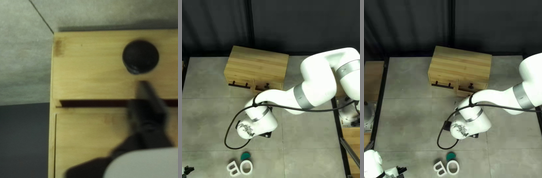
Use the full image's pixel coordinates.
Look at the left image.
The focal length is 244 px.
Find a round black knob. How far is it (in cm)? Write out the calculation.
Pixel: (140, 56)
Edge pixels: (123, 60), (158, 52)
Size in the image = √((158 − 123)² + (60 − 52)²) = 36 px
Real size ≈ 3.3 cm
Distance from the camera = focal length × real size ÷ size in the image = 244 × 3.3 ÷ 36 = 22.4 cm
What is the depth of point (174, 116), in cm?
23.0
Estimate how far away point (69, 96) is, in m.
0.231
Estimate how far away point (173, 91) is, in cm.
22.5
